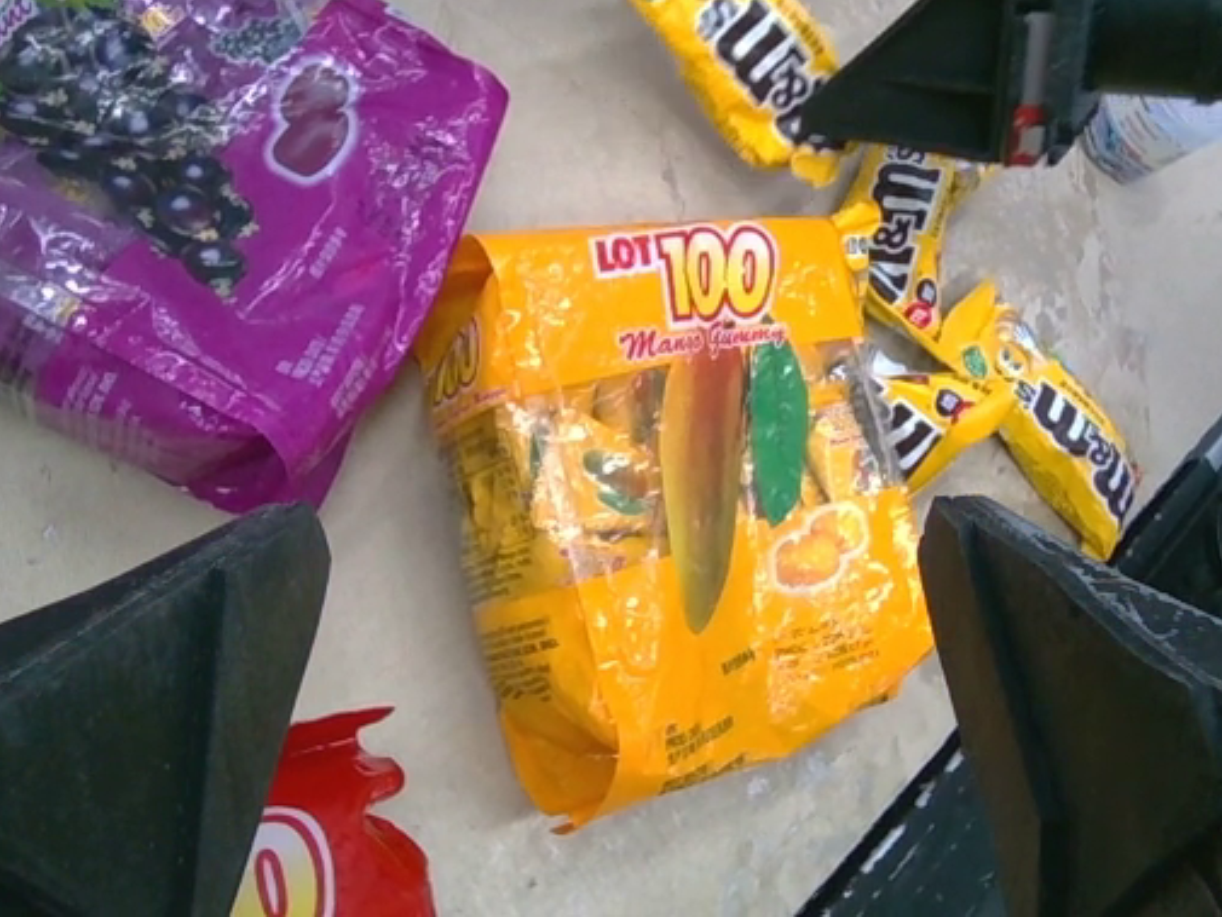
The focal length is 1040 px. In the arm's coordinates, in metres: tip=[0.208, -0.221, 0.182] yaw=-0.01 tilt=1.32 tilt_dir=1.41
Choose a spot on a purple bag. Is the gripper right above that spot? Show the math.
Purple bag: pixel (42, 117)
Spot straight below the gripper: (330, 670)
Error right in the image ≈ -0.097 m
Error up in the image ≈ 0.113 m
Image right, in the arm's axes = (cos(yaw), sin(yaw)) = (cos(-0.01), sin(-0.01)) = (1.000, -0.010)
Image up, in the arm's axes = (-sin(yaw), cos(yaw)) = (0.010, 1.000)
Move = error right * image right + error up * image up = -0.097 * (1.000, -0.010) + 0.113 * (0.010, 1.000) = (-0.096, 0.114) m
New position = tip + move = (0.208, -0.221) + (-0.096, 0.114) = (0.112, -0.107) m
Distance to move = sqrt((-0.096)^2 + 0.114^2) = 0.149 m
Lined up (within 0.02 m)? 0.149 >= 0.02, so no
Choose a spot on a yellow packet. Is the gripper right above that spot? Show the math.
Yellow packet: pixel (746, 44)
Spot straight below the gripper: (330, 670)
Error right in the image ≈ 0.101 m
Error up in the image ≈ 0.215 m
Image right, in the arm's axes = (cos(yaw), sin(yaw)) = (cos(-0.01), sin(-0.01)) = (1.000, -0.010)
Image up, in the arm's axes = (-sin(yaw), cos(yaw)) = (0.010, 1.000)
Move = error right * image right + error up * image up = 0.101 * (1.000, -0.010) + 0.215 * (0.010, 1.000) = (0.103, 0.214) m
New position = tip + move = (0.208, -0.221) + (0.103, 0.214) = (0.311, -0.007) m
Distance to move = sqrt(0.103^2 + 0.214^2) = 0.237 m
Lined up (within 0.02 m)? 0.237 >= 0.02, so no
